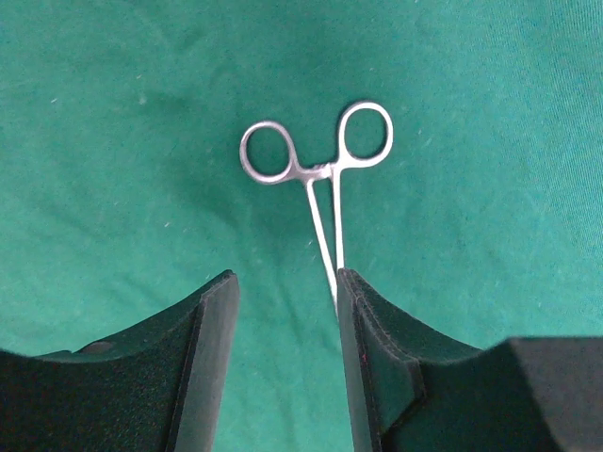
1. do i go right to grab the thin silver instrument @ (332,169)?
yep
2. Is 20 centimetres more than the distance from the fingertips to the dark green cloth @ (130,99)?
yep
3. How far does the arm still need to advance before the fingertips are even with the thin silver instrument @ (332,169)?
37 millimetres
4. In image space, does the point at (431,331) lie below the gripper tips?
yep
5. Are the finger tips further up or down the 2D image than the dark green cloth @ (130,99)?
down
